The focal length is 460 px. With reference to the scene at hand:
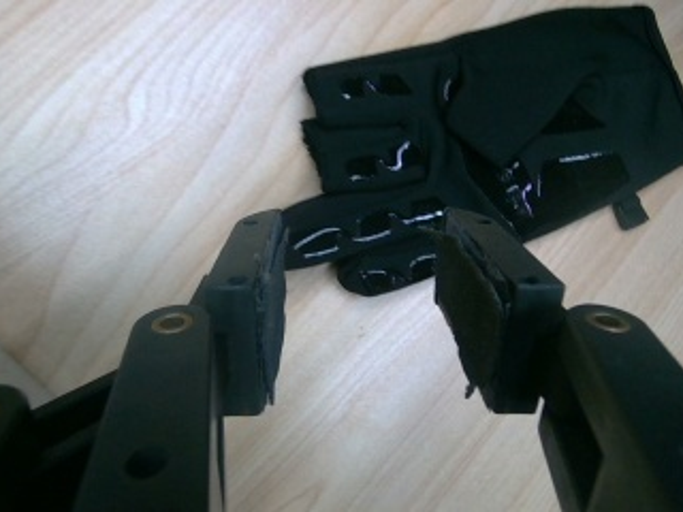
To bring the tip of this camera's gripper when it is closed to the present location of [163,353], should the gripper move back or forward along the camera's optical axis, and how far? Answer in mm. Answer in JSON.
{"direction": "back", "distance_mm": 40}

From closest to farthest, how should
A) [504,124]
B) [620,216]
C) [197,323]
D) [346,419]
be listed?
1. [197,323]
2. [346,419]
3. [504,124]
4. [620,216]

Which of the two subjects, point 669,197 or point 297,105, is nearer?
point 297,105

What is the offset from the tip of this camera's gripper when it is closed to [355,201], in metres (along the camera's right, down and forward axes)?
(0.003, -0.017, 0.075)

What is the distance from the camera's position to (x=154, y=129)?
0.180 meters

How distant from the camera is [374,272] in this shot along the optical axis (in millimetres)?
179

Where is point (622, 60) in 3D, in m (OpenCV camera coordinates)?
(0.131, -0.091, 0.218)

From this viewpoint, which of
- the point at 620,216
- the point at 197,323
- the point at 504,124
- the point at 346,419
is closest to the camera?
the point at 197,323

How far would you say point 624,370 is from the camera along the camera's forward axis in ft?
0.206

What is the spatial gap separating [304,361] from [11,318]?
0.105 m

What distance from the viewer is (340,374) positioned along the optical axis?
18.3 cm

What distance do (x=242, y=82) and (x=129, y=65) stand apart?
1.75 inches

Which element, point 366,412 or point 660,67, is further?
point 660,67

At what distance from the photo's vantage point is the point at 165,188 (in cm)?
17.8

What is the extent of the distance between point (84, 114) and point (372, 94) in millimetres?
113

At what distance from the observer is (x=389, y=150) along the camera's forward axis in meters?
0.188

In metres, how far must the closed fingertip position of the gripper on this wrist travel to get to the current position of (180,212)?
0.096

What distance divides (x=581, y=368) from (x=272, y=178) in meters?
0.145

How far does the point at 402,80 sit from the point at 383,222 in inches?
2.48

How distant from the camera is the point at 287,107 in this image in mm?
194

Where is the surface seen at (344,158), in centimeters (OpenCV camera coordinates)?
(0.1, -3.9, 18.5)

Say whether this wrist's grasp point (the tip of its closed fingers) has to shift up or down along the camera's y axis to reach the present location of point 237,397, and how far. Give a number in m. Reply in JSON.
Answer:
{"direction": "down", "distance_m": 0.031}

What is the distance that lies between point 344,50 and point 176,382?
0.180 metres

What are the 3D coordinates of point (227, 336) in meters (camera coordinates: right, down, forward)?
(-0.020, 0.014, 0.081)

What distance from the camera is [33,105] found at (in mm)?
171

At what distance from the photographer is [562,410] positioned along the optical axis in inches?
2.89

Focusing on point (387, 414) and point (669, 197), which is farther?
point (669, 197)
